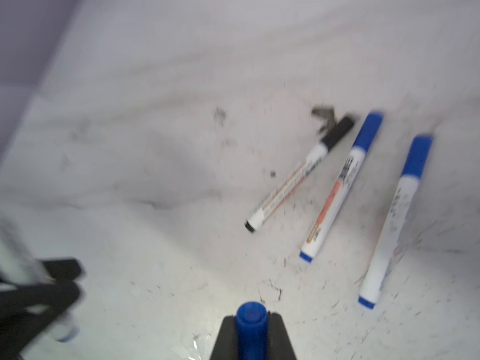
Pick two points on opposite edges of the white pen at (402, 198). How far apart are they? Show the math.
True size ≈ 14.0 cm
Edge pixels: (365, 305), (425, 134)
Apparent size = √((425 - 365)² + (305 - 134)²) = 181 px
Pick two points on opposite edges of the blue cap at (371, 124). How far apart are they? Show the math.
True size ≈ 3.4 cm
Edge pixels: (360, 147), (378, 111)
Apparent size = √((378 - 360)² + (147 - 111)²) = 40 px
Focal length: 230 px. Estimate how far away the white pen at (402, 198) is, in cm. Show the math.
Depth = focal length × true size / apparent size = 230 × 14.0 / 181 = 17.8 cm
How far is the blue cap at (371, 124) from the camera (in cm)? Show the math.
Depth = focal length × true size / apparent size = 230 × 3.4 / 40 = 19.6 cm
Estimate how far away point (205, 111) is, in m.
0.283
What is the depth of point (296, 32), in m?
0.258
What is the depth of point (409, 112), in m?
0.203
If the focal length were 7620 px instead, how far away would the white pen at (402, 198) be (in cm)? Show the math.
Depth = focal length × true size / apparent size = 7620 × 14.0 / 181 = 589.4 cm
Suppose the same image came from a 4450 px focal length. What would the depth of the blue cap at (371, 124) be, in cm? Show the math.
Depth = focal length × true size / apparent size = 4450 × 3.4 / 40 = 378.2 cm
